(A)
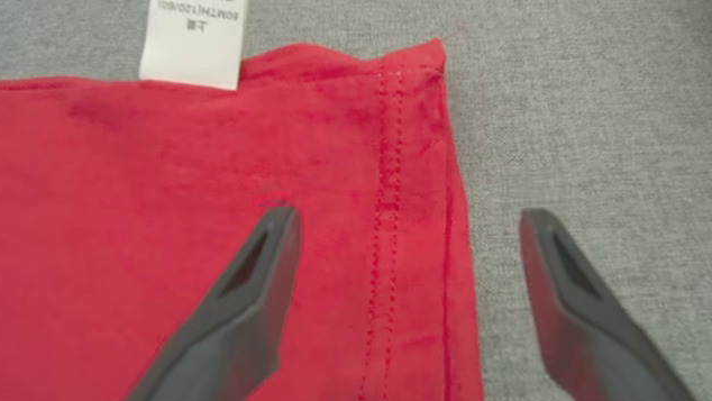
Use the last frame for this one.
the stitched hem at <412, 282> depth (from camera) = 13 centimetres.
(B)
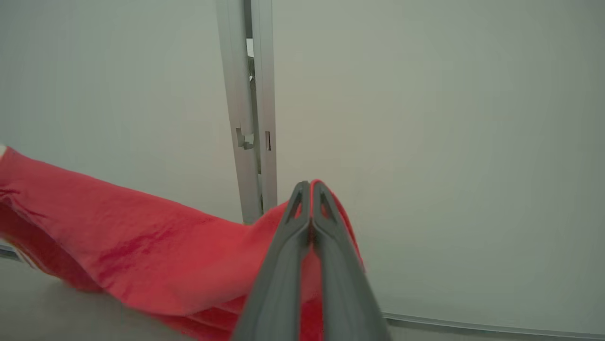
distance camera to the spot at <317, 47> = 35 centimetres.
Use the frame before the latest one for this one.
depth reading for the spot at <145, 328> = 13 centimetres.
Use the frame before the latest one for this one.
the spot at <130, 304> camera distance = 14 centimetres.
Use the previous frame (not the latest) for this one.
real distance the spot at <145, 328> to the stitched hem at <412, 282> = 6 centimetres.
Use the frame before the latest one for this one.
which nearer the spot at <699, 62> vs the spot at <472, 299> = The spot at <472, 299>.
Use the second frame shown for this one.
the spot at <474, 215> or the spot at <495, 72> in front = The spot at <495, 72>.
